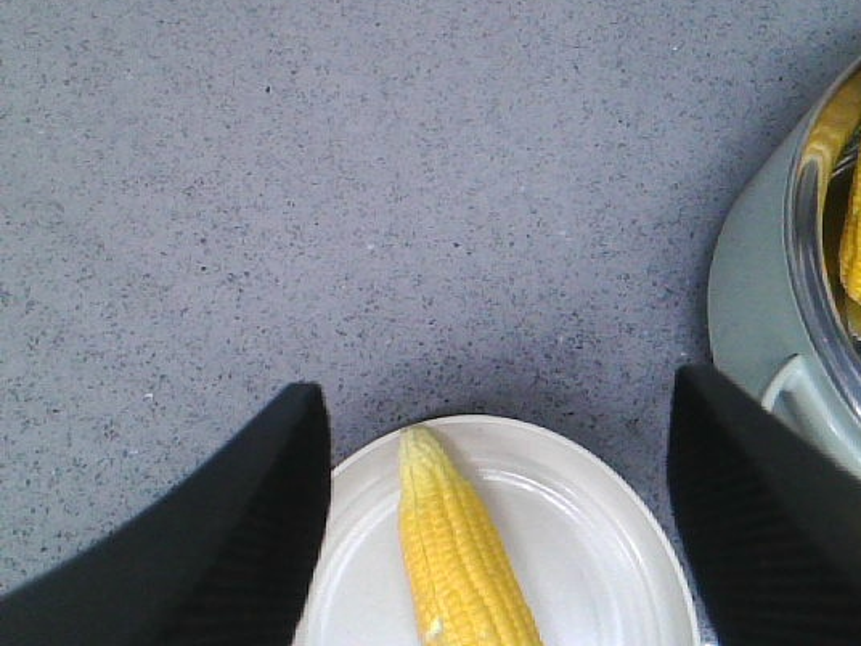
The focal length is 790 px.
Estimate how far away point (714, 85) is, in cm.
48.7
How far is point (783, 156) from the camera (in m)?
0.341
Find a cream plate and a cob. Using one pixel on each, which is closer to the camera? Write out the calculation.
Cream plate: at (595, 561), depth ≈ 37.2 cm
Cob: at (469, 601), depth ≈ 33.0 cm
Comparison: 33.0 < 37.2
Closer to the camera: cob
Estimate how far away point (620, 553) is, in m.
0.370
